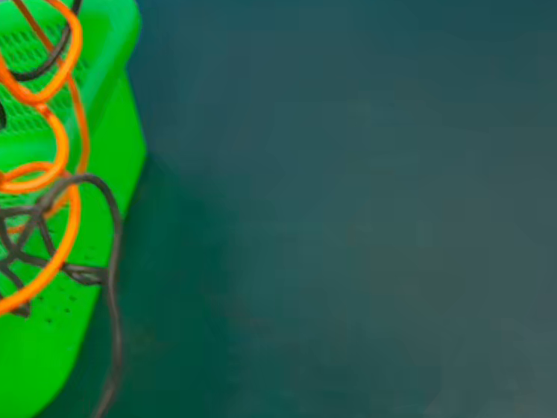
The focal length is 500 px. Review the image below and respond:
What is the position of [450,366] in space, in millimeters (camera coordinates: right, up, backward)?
(68, -59, -211)

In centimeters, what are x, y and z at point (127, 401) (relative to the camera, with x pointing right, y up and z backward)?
(-7.1, -8.3, -23.3)

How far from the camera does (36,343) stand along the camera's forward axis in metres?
0.226

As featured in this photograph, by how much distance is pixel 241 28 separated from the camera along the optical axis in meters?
0.397

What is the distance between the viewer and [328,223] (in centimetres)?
26.5

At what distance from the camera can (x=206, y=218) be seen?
0.943 feet

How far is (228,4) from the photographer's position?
0.424m

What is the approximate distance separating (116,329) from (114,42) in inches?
5.71

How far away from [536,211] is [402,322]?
8.2 cm

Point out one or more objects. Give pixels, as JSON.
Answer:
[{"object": "black strand", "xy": [108, 395]}]

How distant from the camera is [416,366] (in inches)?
8.43

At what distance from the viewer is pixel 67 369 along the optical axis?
243 millimetres

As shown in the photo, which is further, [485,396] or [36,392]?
[36,392]

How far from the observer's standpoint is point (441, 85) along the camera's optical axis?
0.306 metres

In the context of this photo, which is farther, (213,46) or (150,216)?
(213,46)

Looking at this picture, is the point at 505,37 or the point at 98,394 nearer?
the point at 98,394

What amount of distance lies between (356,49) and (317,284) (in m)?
0.172
